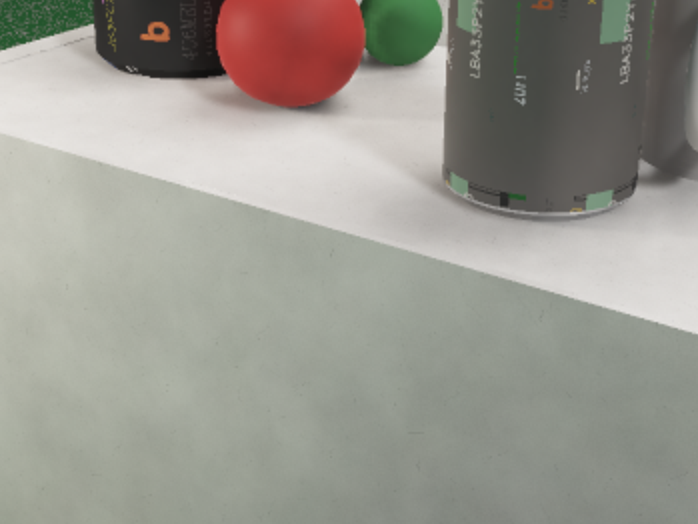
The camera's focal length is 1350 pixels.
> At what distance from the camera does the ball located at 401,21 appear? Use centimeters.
64.1 cm
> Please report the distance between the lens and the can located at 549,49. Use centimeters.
46.0 cm
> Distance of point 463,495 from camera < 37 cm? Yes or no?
no
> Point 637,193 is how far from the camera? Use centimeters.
51.7 cm
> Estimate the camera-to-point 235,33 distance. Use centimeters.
58.0 cm
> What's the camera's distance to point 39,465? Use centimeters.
64.2 cm
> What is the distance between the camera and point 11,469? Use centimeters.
65.7 cm
